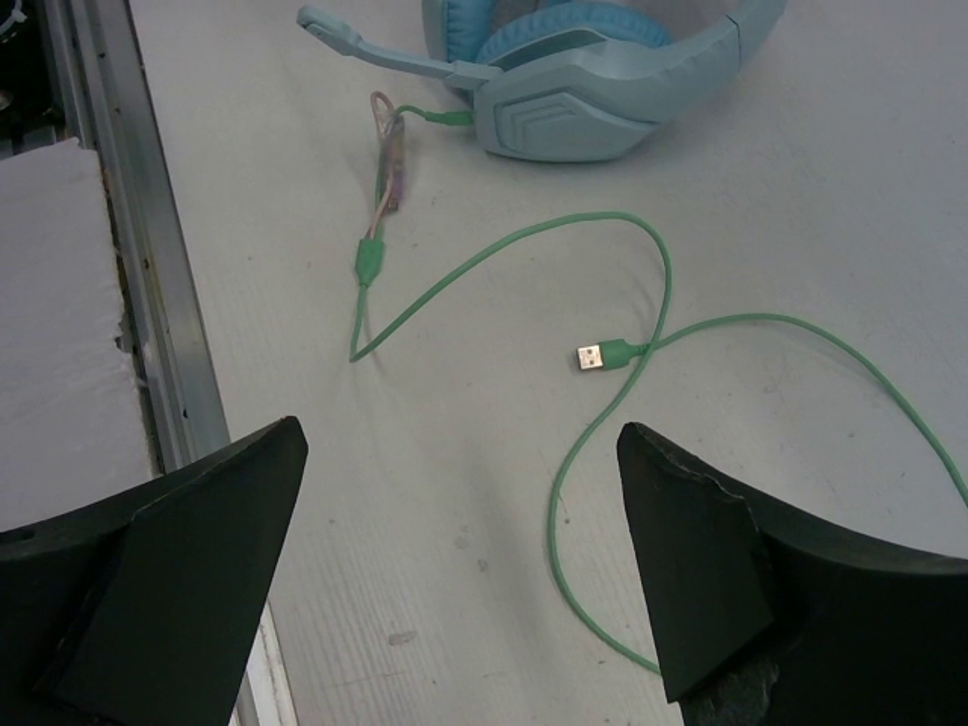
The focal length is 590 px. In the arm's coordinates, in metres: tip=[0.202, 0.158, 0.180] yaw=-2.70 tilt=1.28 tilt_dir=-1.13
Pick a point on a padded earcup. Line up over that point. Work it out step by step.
Padded earcup: pixel (536, 29)
Spot straight below the gripper: (477, 526)
Gap right in the picture ≈ 0.030 m
Gap up in the picture ≈ 0.240 m
Picture right, in the arm's axes = (cos(yaw), sin(yaw)) = (cos(-2.70), sin(-2.70)) = (-0.904, -0.427)
Picture up, in the arm's axes = (-sin(yaw), cos(yaw)) = (0.427, -0.904)
Move = gap right * picture right + gap up * picture up = 0.030 * (-0.904, -0.427) + 0.240 * (0.427, -0.904) = (0.075, -0.230) m
Target = tip + move = (0.202, 0.158) + (0.075, -0.230) = (0.277, -0.072) m
Length of the move = sqrt(0.075^2 + (-0.230)^2) = 0.242 m
Already lined up (within 0.02 m)? 0.242 >= 0.02, so no
